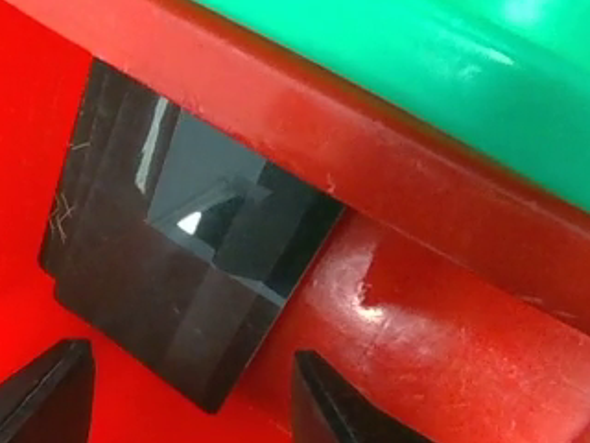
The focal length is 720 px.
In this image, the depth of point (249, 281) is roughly 0.16 m.
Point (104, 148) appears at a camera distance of 0.17 m.
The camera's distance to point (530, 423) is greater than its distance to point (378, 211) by 0.08 m.
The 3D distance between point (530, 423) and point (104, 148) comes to 0.11 m.
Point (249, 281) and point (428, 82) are 0.10 m apart.
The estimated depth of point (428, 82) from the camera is 0.07 m.
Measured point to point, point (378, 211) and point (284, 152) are 0.01 m apart.
